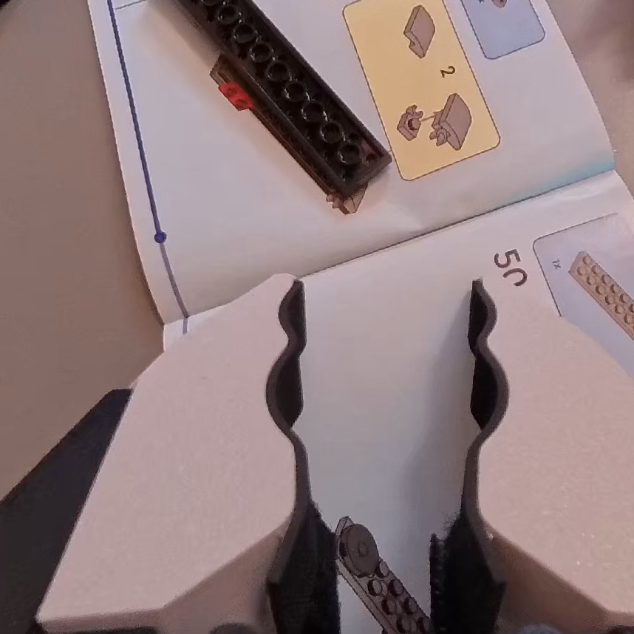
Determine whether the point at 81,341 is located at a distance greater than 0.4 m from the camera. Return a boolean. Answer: False
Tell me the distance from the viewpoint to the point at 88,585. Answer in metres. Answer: Maybe 0.069 m.
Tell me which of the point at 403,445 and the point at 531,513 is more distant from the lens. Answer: The point at 403,445 sits farther back.
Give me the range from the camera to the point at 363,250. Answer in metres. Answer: I'd say 0.158 m.
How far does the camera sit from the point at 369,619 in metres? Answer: About 0.137 m from the camera.
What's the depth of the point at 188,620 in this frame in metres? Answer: The point at 188,620 sits about 0.066 m away.
